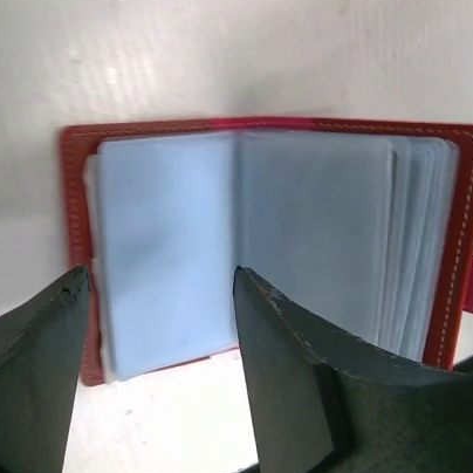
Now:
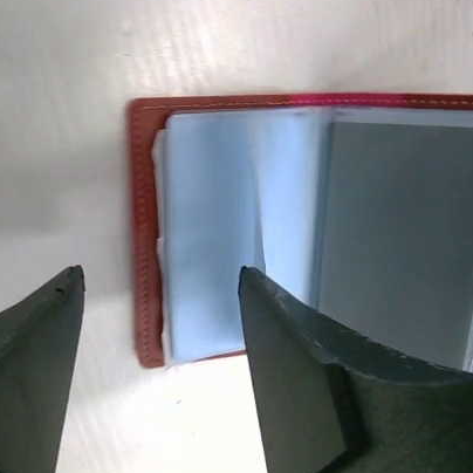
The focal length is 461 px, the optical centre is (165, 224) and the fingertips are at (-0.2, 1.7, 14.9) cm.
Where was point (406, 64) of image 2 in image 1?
[325, 93]
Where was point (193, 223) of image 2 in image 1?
[128, 244]
